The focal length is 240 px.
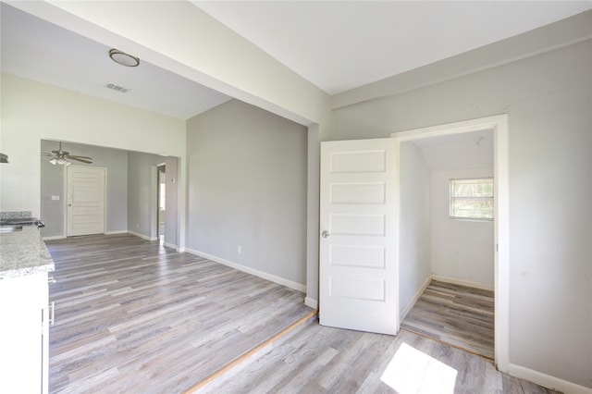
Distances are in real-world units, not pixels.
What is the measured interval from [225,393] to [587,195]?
289 cm

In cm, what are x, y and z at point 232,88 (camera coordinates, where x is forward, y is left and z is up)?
(193, 52, 89)

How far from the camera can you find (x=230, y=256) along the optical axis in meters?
4.32

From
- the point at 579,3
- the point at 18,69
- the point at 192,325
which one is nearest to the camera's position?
the point at 579,3

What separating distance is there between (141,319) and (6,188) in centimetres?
271

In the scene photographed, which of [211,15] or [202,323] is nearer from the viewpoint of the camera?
[211,15]

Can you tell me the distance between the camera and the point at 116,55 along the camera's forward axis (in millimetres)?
2631

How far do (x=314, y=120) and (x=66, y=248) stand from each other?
21.5 ft

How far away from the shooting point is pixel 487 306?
10.1 ft

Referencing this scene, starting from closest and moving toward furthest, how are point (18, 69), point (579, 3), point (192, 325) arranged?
point (579, 3), point (192, 325), point (18, 69)

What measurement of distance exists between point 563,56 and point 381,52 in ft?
4.26

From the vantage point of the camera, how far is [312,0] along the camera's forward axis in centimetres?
162

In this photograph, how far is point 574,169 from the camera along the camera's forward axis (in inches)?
66.9

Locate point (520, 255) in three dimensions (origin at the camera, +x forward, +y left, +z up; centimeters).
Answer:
(189, -179, -47)

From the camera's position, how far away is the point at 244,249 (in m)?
4.08

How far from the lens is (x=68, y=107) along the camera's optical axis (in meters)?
3.71

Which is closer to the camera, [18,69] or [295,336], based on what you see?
[295,336]

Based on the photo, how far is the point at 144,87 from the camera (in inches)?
142

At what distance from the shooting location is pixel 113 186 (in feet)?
25.4

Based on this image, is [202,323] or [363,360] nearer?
[363,360]

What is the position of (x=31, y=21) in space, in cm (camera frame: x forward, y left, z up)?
(220, 245, 163)

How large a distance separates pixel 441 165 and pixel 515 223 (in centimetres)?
224

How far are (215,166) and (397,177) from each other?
3431 millimetres
